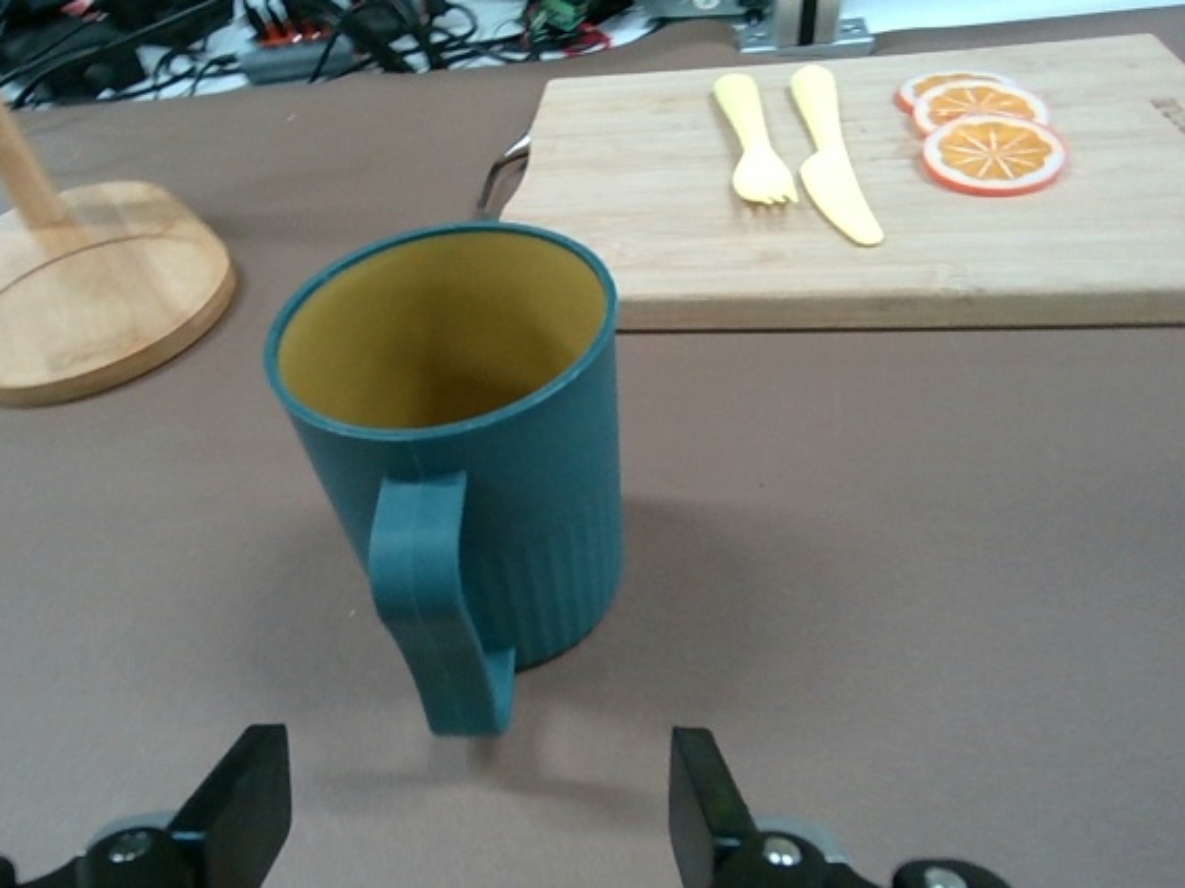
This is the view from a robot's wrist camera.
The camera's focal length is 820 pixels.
Question: Need depth of the cup near column 441, row 366 from the camera. (Unit: inches)
Answer: 9.8 inches.

Question: What depth would a depth sensor at the camera report for the cutting board near column 632, row 164 (inches)?
Answer: 15.9 inches.

Question: Width of the cup near column 441, row 366 please. (Unit: inches)
Answer: 2.8 inches.

Question: Figure out the length of the cup near column 441, row 366. (Unit: inches)
Answer: 4.9 inches.

